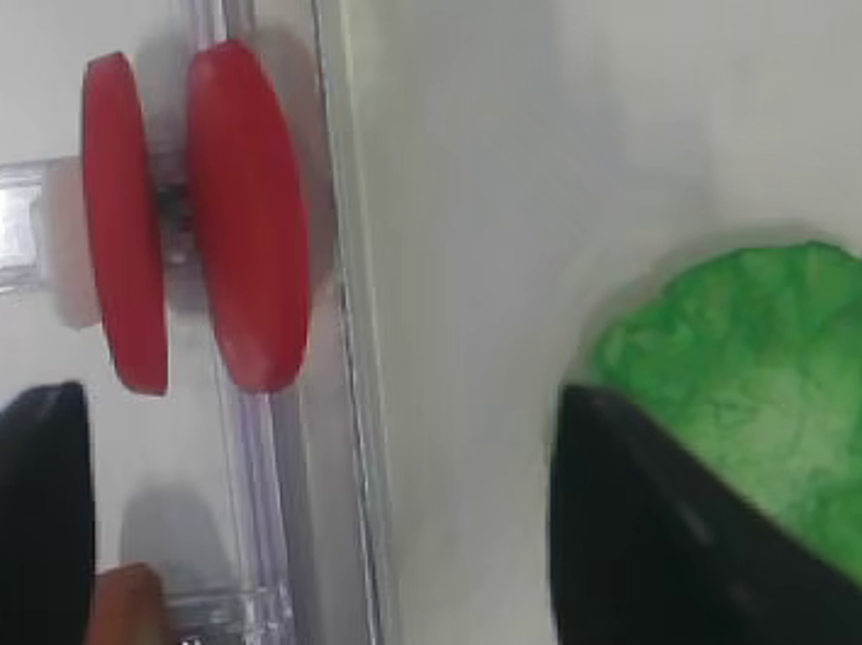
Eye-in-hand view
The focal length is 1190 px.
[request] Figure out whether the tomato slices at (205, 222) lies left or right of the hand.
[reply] left
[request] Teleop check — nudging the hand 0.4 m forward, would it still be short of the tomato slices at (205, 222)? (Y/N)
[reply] N
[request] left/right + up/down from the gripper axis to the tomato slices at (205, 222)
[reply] left 0.026 m, down 0.050 m
